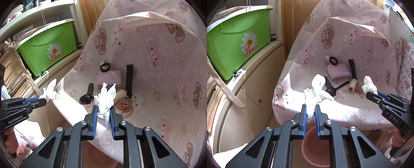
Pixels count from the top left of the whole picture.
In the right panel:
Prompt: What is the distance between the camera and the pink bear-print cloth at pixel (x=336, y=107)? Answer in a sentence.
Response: It's roughly 20.4 centimetres from the lens.

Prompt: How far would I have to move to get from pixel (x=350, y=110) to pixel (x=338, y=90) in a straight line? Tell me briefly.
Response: Roughly 7.7 centimetres.

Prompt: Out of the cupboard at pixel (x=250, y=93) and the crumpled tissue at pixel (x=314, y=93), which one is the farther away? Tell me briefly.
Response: Farther: the cupboard

